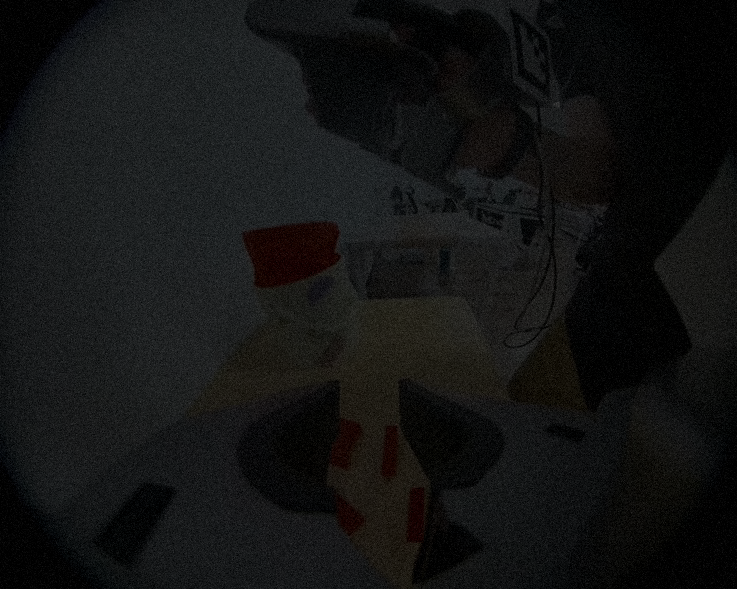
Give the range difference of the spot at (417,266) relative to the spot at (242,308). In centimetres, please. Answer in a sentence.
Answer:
The spot at (417,266) is 208.8 cm farther back.
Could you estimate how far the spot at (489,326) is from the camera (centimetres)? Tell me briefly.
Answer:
About 131.3 cm from the camera.
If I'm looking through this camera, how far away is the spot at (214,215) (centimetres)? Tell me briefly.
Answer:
Maybe 33.7 cm.
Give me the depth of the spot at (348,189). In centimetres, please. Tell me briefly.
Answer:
Somewhere near 137.8 cm.
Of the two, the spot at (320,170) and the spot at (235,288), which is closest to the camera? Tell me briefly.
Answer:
The spot at (235,288), by the look of it.
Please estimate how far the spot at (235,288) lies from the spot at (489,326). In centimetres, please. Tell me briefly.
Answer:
Around 170.5 cm.
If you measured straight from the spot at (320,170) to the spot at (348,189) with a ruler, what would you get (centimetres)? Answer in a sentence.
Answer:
It comes to 54.6 cm.
